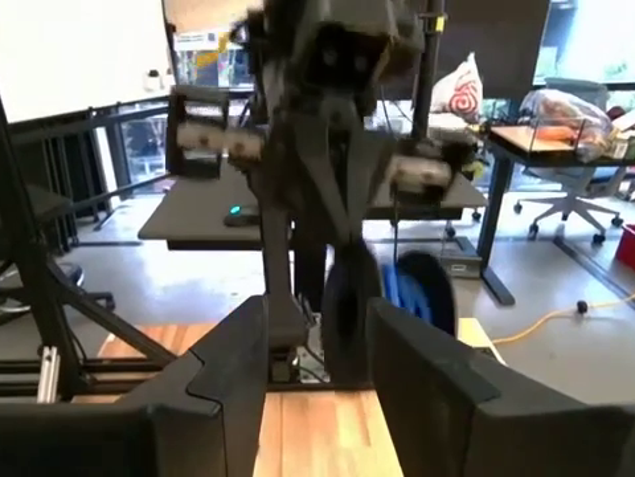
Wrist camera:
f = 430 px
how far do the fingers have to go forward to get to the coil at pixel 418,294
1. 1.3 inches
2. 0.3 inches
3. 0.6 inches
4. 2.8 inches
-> 4. 2.8 inches
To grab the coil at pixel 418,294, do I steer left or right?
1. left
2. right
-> 2. right
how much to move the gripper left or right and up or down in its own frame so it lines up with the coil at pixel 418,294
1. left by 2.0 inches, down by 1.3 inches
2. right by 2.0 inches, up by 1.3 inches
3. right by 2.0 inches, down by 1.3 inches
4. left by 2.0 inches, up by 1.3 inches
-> 3. right by 2.0 inches, down by 1.3 inches
